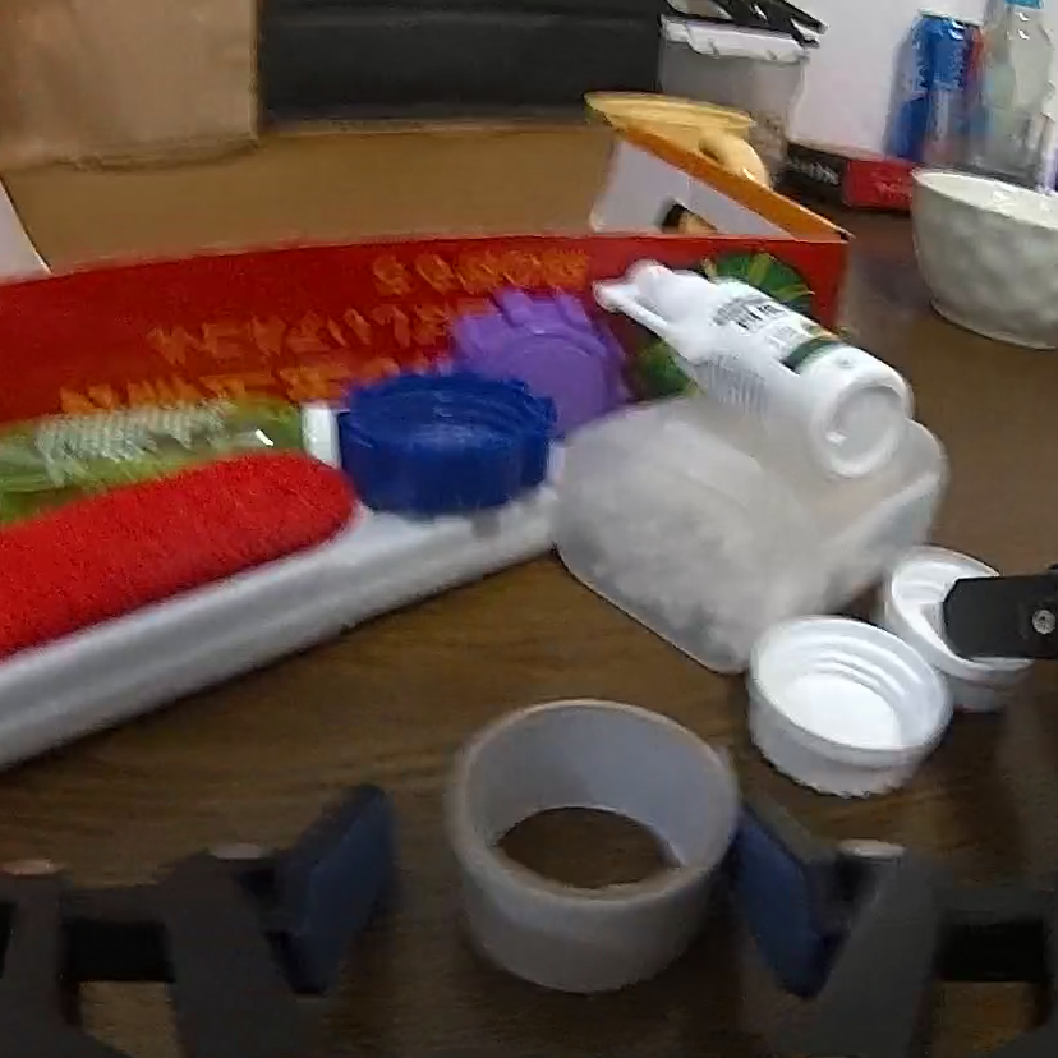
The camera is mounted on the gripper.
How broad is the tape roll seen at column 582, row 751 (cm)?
I'd put it at 4cm.

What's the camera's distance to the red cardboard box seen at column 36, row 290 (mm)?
Somewhere near 223mm.

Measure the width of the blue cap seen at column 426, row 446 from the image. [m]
Something like 0.05m.

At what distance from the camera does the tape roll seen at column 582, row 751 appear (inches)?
Maybe 6in.

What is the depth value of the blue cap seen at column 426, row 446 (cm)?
It's 21cm away.

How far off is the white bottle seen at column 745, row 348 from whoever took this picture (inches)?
Roughly 8in from the viewpoint.

